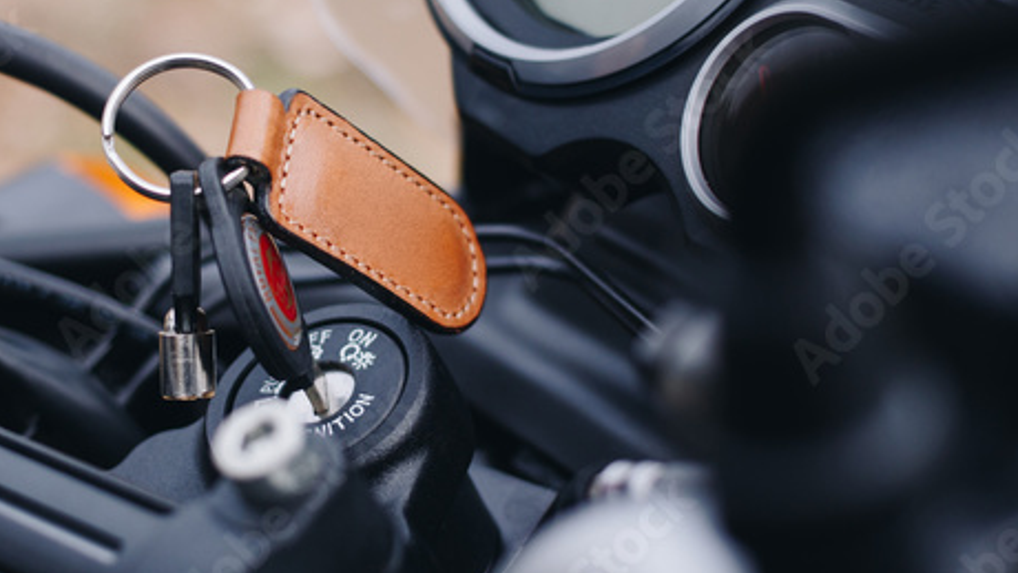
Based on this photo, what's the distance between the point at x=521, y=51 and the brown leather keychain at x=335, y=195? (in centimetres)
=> approx. 12.4 centimetres
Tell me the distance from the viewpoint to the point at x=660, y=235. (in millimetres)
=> approx. 525 millimetres
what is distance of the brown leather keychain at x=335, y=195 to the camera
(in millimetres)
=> approx. 426 millimetres
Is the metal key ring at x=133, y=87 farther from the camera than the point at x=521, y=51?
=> no
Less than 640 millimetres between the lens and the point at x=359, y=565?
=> yes
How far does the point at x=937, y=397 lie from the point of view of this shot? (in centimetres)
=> approx. 28.0 centimetres
